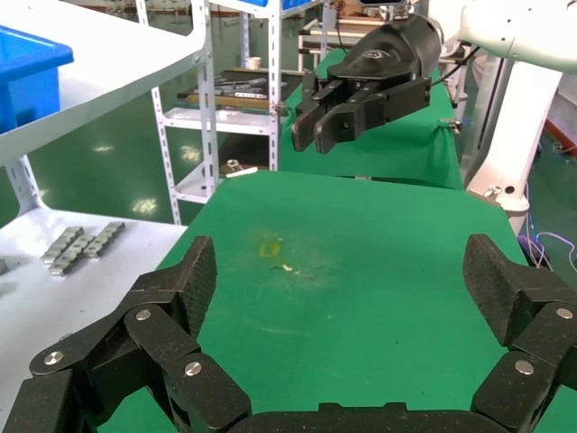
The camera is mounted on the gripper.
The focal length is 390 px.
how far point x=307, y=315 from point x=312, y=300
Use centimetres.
About 3.0 cm.
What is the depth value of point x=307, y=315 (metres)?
About 0.549 m.
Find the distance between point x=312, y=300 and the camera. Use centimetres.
About 57.5 cm.
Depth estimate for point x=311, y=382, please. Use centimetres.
About 46.0 cm.
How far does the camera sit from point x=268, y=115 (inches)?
About 65.9 in.
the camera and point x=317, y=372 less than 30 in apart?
Yes.
